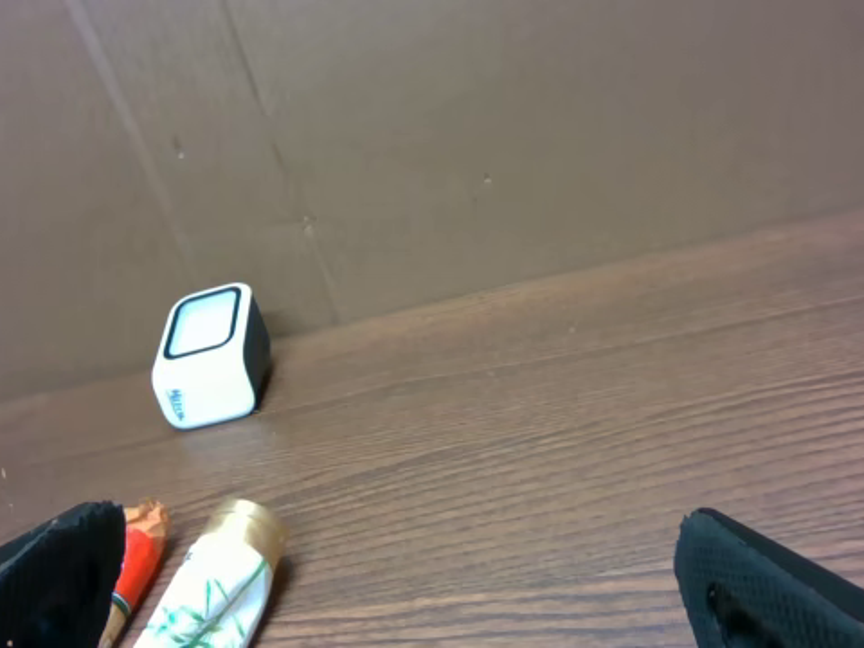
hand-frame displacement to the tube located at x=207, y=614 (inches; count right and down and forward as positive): [-3.7, 6.9, 4.9]
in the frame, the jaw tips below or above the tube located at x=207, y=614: above
